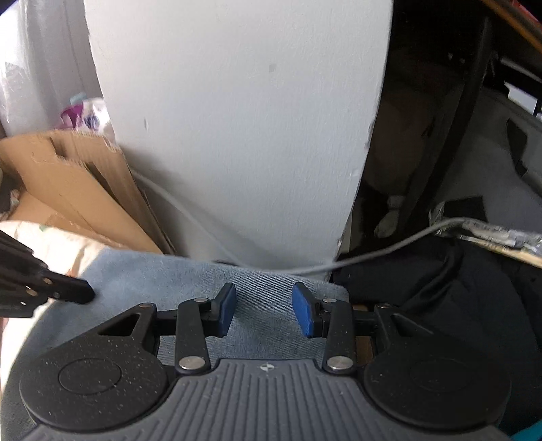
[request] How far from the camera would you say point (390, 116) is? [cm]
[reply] Around 36.2 cm
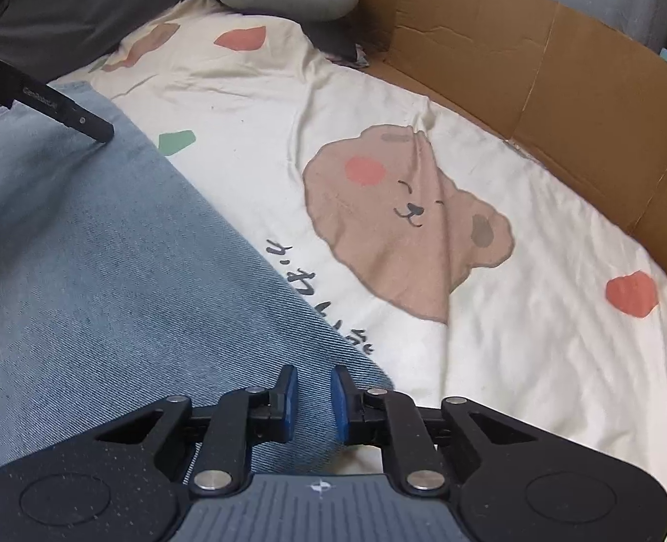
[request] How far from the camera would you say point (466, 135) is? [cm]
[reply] Around 38.5 cm
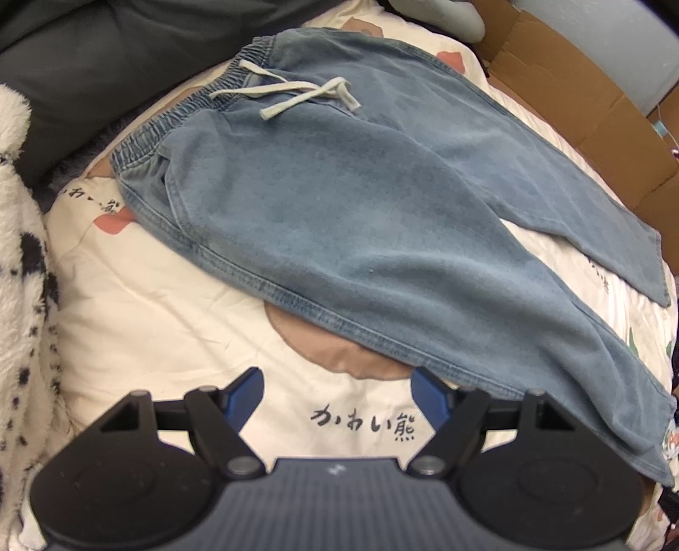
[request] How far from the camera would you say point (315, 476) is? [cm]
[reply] Around 5.8 cm
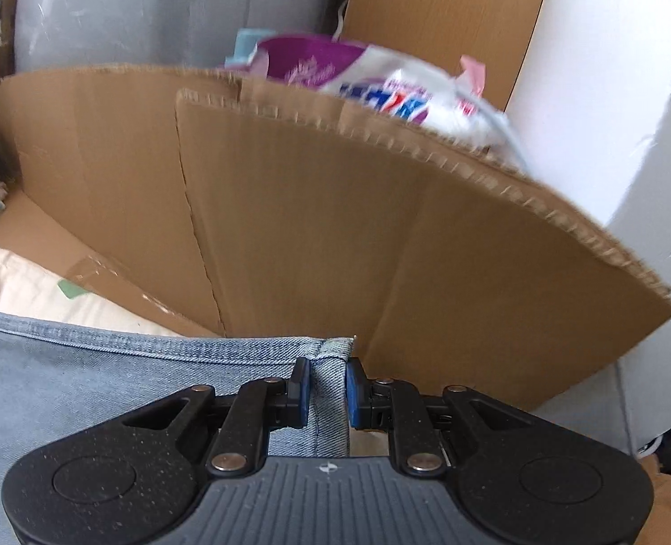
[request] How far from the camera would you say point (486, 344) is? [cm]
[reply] Around 14.6 cm
